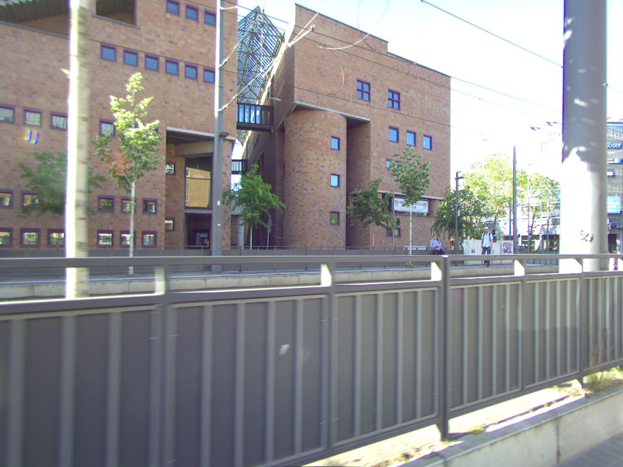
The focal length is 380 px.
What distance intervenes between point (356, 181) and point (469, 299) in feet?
108

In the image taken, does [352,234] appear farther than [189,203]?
Yes

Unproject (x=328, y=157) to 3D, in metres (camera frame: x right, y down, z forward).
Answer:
(1.57, -6.61, 34.71)

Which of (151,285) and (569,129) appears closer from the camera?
(569,129)

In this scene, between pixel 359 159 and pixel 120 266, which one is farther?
pixel 359 159

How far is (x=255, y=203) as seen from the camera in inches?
965

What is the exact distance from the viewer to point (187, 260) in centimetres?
1363

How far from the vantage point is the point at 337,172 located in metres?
35.3

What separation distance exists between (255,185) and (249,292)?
14861 mm

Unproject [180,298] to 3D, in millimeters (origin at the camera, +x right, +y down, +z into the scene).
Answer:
(-2747, 1310, 8111)

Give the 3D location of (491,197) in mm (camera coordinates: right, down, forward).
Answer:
(36243, -6867, 76273)

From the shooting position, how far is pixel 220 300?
8.10 metres

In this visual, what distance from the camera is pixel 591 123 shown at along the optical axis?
10.6ft

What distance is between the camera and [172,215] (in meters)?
28.6

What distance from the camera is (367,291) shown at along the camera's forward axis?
375 inches

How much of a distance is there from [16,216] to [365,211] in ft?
73.0

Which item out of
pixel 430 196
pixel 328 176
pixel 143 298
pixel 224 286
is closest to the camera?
pixel 143 298

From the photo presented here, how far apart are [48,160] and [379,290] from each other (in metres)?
18.3

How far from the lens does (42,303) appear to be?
804 centimetres

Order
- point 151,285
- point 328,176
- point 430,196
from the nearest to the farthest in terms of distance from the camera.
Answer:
1. point 151,285
2. point 328,176
3. point 430,196

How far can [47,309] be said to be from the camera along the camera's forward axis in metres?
7.01

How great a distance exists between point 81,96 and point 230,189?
2258 centimetres

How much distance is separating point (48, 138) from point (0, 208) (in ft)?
14.4
